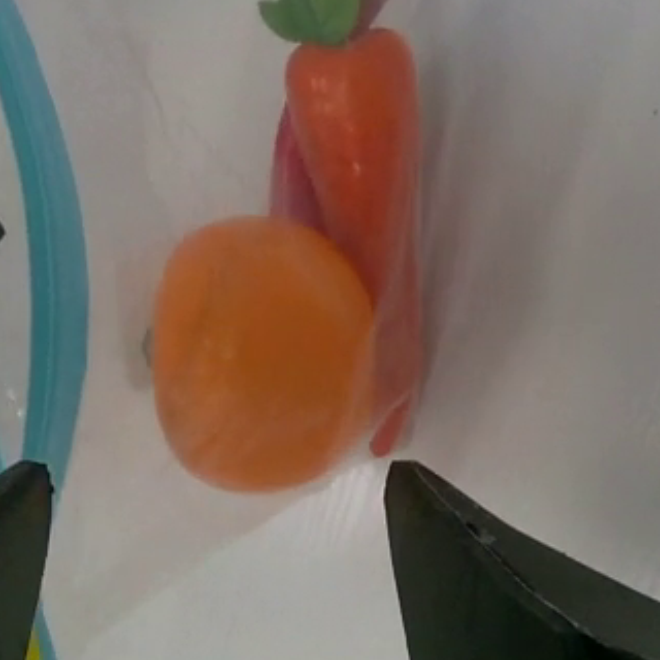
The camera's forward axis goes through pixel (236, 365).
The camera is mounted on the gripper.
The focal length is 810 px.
Operator: Tell me where the carrot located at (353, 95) is, measured from the fingertips: x, y, z in centimetres, camera axes x right, y down, z forward.
Robot: [3.9, -10.3, 9.7]
